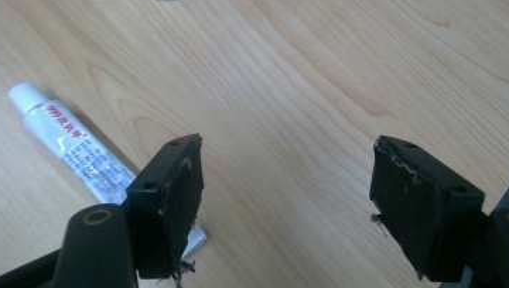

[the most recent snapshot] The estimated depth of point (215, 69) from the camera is 7.9 in.
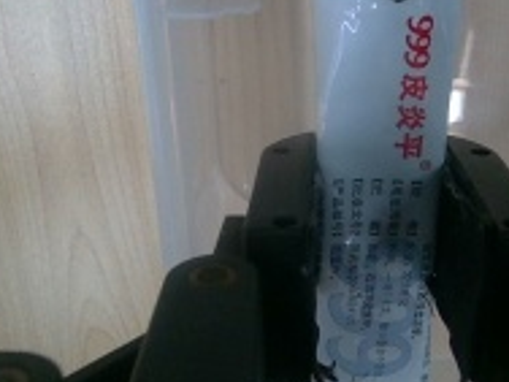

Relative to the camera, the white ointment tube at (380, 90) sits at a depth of 3.3 in.
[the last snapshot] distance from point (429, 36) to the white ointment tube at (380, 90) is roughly 0.4 in
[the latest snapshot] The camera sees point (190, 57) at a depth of 8.5 in.
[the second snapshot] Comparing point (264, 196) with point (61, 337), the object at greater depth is point (61, 337).
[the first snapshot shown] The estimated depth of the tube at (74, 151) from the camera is 6.2 in.
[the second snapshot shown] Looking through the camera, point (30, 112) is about 8.8 in away.
